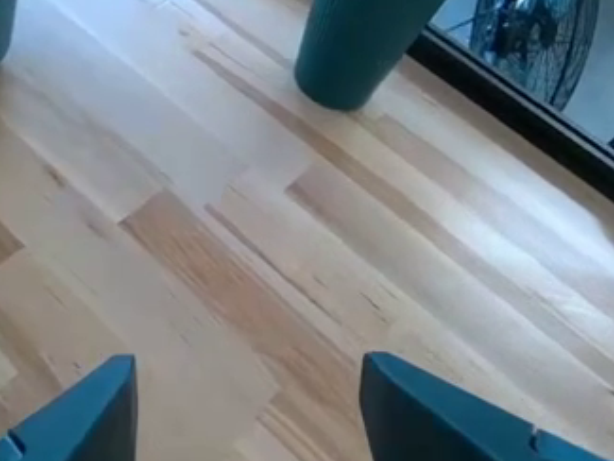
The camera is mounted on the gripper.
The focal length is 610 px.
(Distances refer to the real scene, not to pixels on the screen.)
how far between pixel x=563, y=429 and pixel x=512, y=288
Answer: about 3.3 inches
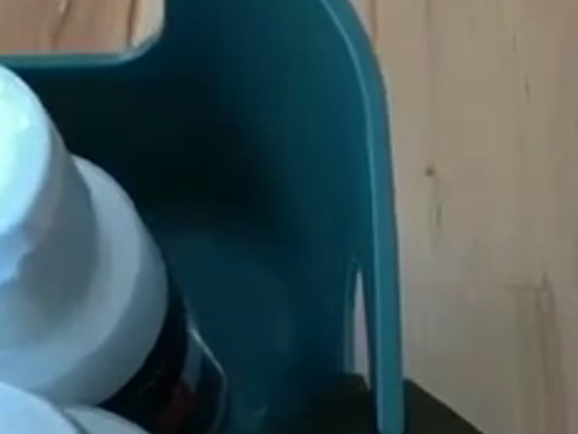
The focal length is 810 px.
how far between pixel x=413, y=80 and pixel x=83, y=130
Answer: about 3.1 inches
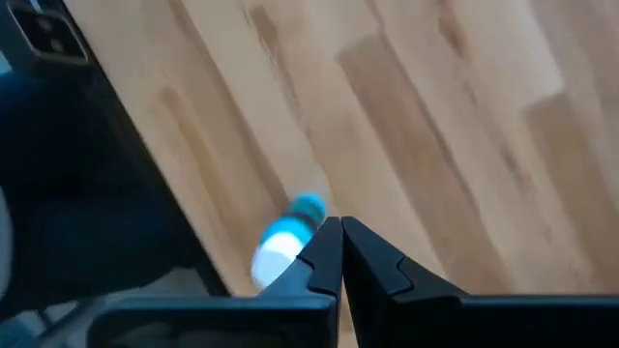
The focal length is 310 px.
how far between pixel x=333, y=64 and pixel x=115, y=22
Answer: about 7.5 inches
